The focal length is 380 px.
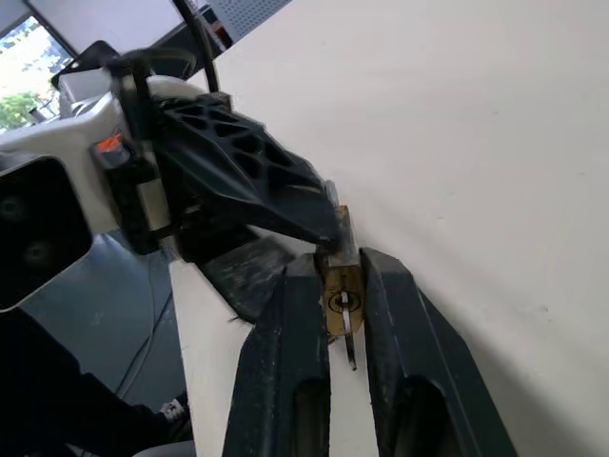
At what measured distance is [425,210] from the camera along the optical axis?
8.17 inches

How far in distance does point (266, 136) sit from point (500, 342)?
0.398 ft

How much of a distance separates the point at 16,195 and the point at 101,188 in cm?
2.5

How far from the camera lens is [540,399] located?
13.1 centimetres

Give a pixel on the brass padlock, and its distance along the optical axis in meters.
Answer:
(340, 290), 0.092 meters

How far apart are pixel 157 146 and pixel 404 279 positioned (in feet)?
0.273

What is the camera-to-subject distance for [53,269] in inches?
4.84

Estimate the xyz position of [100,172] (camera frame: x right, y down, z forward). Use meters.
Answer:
(-0.066, -0.018, 0.124)

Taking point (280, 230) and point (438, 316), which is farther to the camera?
point (280, 230)

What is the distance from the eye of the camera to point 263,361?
6.3cm

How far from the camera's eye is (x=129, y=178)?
0.120m

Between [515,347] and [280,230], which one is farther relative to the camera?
[515,347]

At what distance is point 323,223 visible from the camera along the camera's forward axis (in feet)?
0.314

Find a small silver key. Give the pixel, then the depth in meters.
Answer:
[347,334], 0.094 meters

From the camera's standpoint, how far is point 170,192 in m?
0.128

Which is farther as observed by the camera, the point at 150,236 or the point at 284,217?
the point at 150,236

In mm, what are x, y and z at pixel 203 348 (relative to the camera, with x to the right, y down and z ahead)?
(-59, 73, 228)

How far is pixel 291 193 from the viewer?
3.89 inches

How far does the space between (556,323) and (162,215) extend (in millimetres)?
154
